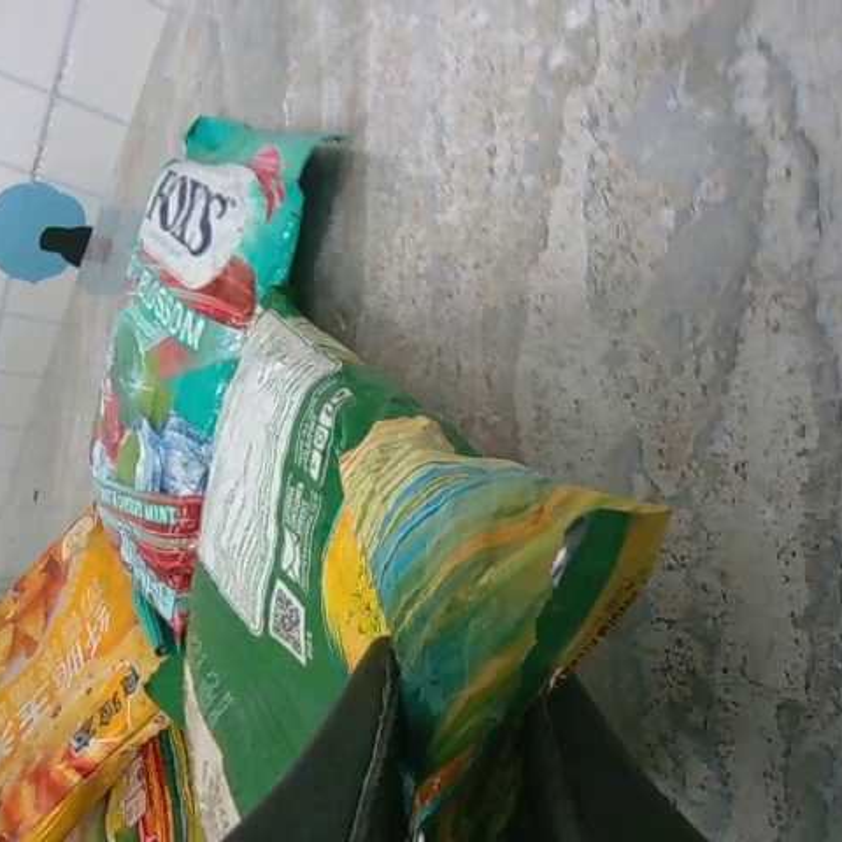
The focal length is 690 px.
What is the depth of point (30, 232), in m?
0.470
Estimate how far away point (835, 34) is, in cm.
8.8
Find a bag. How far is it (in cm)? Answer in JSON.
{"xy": [220, 227], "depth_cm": 19.5}
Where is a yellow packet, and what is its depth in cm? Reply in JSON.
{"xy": [41, 709], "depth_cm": 24.6}
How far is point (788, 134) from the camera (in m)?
0.092
